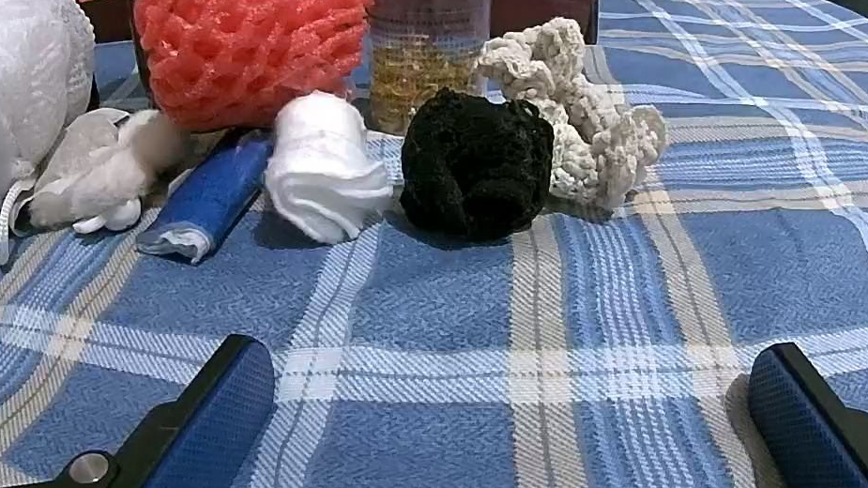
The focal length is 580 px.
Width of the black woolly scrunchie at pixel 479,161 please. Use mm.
39 millimeters.
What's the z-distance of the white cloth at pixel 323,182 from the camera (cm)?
14.0 centimeters.
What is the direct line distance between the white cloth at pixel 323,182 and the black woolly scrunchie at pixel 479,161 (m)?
0.040 meters.
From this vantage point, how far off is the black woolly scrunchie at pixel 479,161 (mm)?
144 millimeters.
